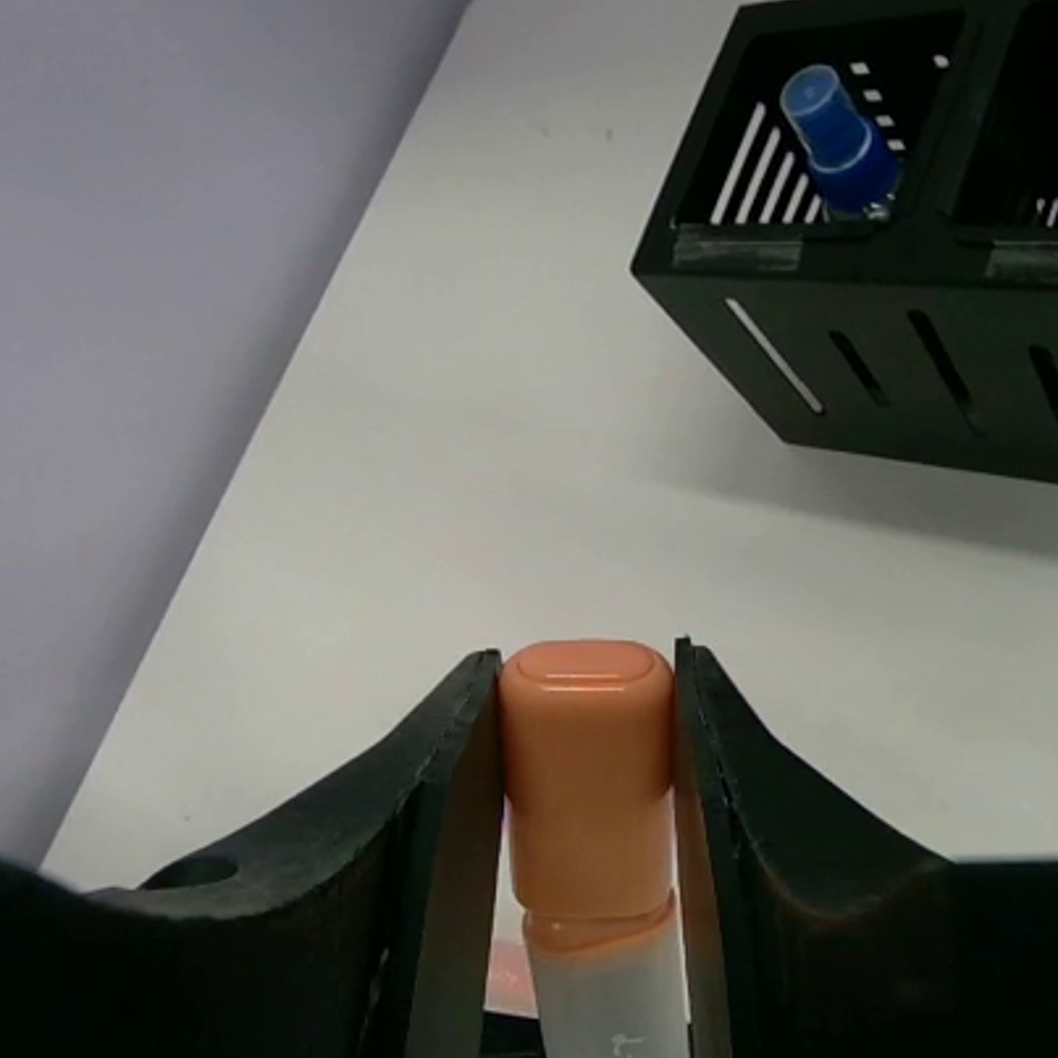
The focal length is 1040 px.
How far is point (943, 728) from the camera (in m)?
0.354
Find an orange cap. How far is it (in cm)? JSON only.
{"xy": [584, 704], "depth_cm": 13.5}
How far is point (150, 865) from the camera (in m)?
0.541
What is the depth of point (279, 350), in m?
0.670
